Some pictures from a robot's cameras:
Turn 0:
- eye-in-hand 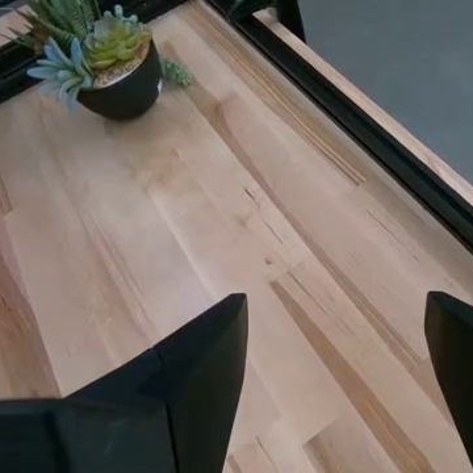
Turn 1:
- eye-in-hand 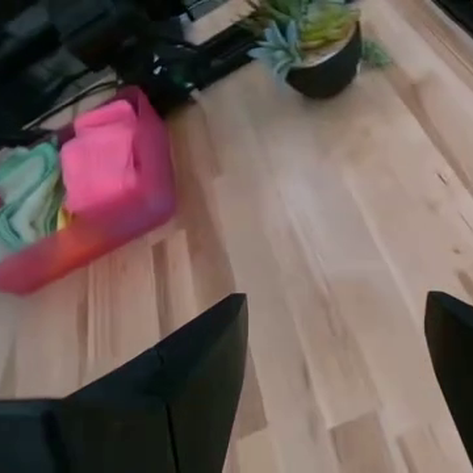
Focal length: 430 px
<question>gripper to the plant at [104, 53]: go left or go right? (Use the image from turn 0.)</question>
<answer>left</answer>
